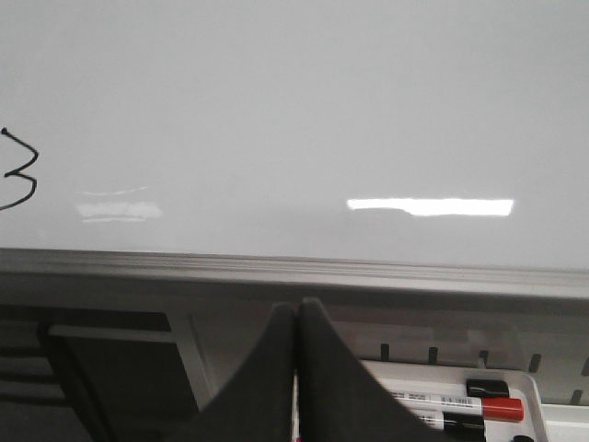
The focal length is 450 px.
**How far from the camera would you say the surface at [40, 223] is? No need to be exact. Spell it out.**
Fourteen inches

**Tell me how far into the scene the surface at [299, 247] sits, measured from the camera. No need to be exact. Spell it out.**
Twelve inches

**Tell which is farther away: the surface at [243, 407] or the surface at [556, 296].**
The surface at [556, 296]

**Work out how far the surface at [104, 72] is from the surface at [243, 407]. No need to be exact. Spell it out.**
Thirteen inches

